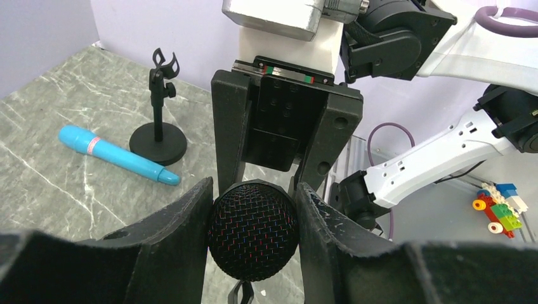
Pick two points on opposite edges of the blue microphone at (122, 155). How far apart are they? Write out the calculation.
Physical size ≈ 23.6 cm
Edge pixels: (59, 132), (179, 177)
Size in the image = √((179 - 59)² + (177 - 132)²) = 128 px
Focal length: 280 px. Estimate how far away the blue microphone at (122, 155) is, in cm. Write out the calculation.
Distance = focal length · physical size / size in the image = 280 · 23.6 / 128 = 51.6 cm
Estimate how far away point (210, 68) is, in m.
0.730
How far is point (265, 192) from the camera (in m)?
0.128
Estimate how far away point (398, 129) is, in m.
0.716
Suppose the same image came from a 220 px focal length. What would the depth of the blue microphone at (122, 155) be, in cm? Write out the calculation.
Distance = focal length · physical size / size in the image = 220 · 23.6 / 128 = 40.6 cm
